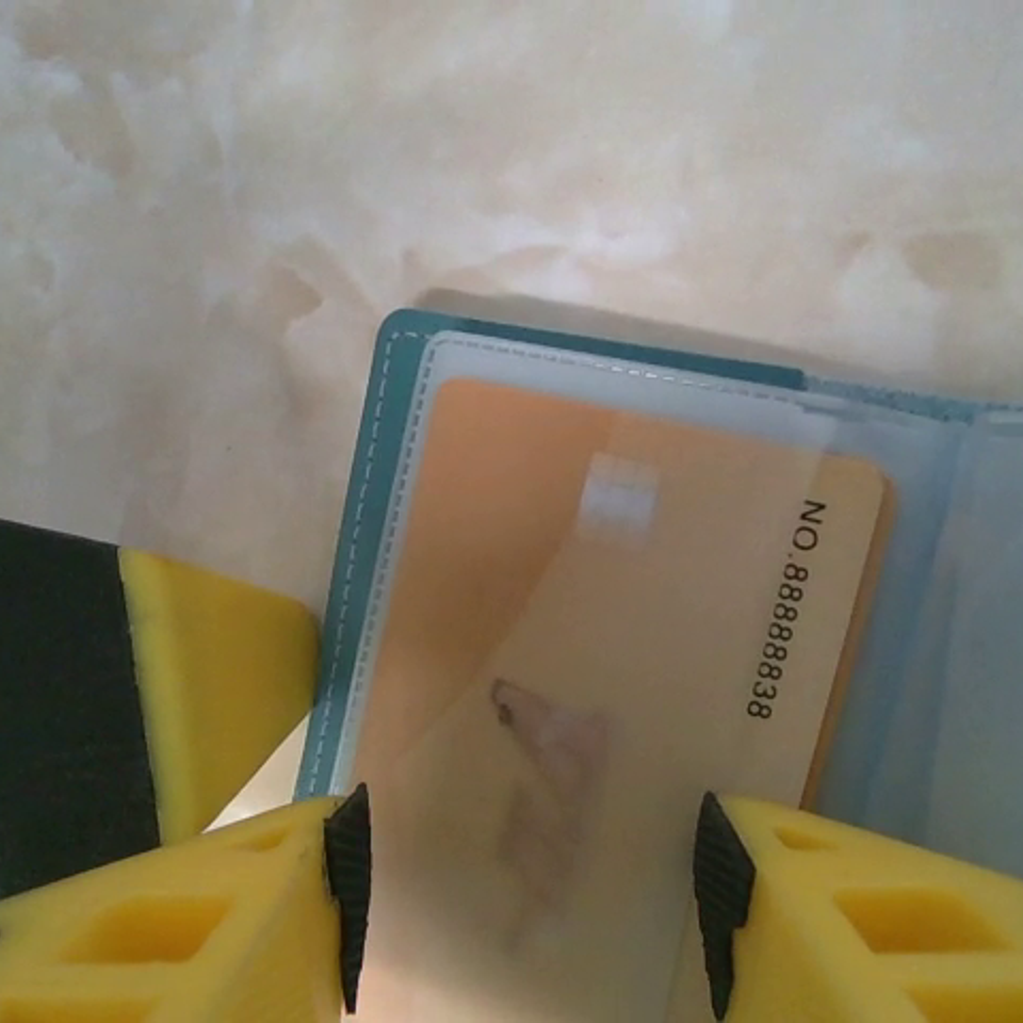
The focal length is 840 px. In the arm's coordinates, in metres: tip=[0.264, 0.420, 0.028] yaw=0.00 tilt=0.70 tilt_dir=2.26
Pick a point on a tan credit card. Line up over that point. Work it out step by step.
Tan credit card: pixel (627, 602)
Where the gripper would land: (569, 815)
Gap right in the image ≈ 0.008 m
Gap up in the image ≈ 0.026 m
Image right, in the arm's axes = (cos(yaw), sin(yaw)) = (cos(0.00), sin(0.00)) = (1.000, 0.000)
Image up, in the arm's axes = (-sin(yaw), cos(yaw)) = (0.000, 1.000)
Move = gap right × image right + gap up × image up = 0.008 × (1.000, 0.000) + 0.026 × (0.000, 1.000) = (0.008, 0.026) m
Goal = tip + move = (0.264, 0.420) + (0.008, 0.026) = (0.272, 0.446) m
Length of the move = √(0.008² + 0.026²) = 0.027 m
Lined up to begin with (within 0.02 m)? 0.027 ≥ 0.02, so no
